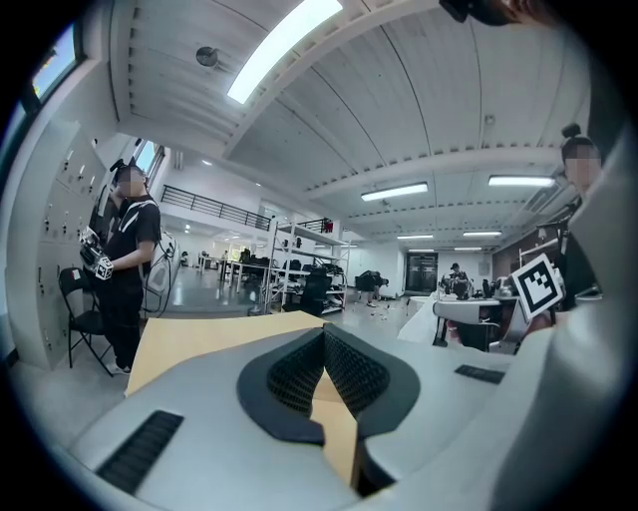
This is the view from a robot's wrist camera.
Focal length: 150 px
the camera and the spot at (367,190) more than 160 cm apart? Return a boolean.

True

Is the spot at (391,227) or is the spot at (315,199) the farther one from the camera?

The spot at (391,227)

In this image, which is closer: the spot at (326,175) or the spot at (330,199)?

The spot at (326,175)

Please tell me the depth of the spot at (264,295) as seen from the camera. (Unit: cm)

284 cm

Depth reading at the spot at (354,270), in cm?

595 cm

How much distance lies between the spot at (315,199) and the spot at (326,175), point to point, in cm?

93 cm

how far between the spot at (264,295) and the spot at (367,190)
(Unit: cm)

299 cm

